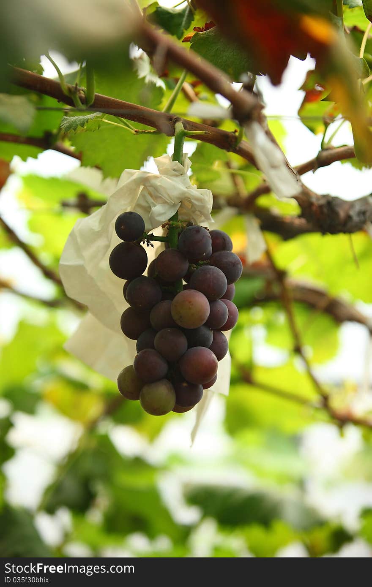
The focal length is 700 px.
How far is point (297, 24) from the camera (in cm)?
35.1
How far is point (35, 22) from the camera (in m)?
0.331
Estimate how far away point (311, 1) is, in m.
0.357
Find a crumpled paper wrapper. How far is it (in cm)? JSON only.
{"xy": [108, 286], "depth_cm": 52.5}
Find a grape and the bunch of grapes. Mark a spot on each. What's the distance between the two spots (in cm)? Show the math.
Grape: at (190, 308), depth ≈ 42.7 cm
Bunch of grapes: at (174, 312), depth ≈ 43.3 cm
Gap across the image ≈ 1.0 cm
Depth gap = 43.3 − 42.7 = 0.6 cm
Distance = √(gap across the image² + depth gap²) = √(1.0² + 0.6²) = 1.2 cm
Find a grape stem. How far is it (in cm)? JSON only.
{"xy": [175, 216], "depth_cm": 47.7}
